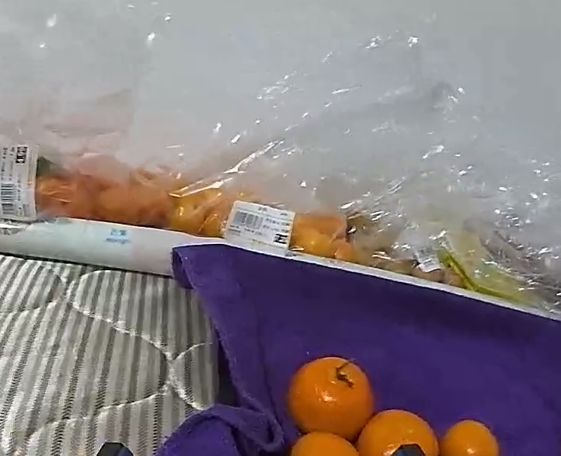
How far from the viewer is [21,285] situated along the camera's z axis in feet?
0.951

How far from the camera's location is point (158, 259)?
1.103ft

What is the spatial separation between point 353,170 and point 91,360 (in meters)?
0.298

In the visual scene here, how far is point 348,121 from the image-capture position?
0.440 m

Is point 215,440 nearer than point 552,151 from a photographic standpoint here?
Yes

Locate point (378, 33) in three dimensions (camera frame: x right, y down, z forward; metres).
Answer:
(0.101, -0.208, 0.464)

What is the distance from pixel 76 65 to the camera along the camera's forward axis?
278mm

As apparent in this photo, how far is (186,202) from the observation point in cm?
41.9

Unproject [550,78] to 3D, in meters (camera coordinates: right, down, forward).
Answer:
(0.335, -0.205, 0.516)

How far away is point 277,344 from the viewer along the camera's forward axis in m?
0.289

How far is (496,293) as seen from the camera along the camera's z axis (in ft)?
1.341

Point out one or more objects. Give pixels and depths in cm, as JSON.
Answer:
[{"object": "paper roll", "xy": [37, 241], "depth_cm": 31.6}, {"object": "purple towel", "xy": [426, 334], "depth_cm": 35.2}]

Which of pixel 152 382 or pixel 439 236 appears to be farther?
pixel 439 236

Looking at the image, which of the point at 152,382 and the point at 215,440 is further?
the point at 152,382

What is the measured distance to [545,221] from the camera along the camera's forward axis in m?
0.453

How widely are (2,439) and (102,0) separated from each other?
24.3 cm

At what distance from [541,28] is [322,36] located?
281 millimetres

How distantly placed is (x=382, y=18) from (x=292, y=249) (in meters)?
0.266
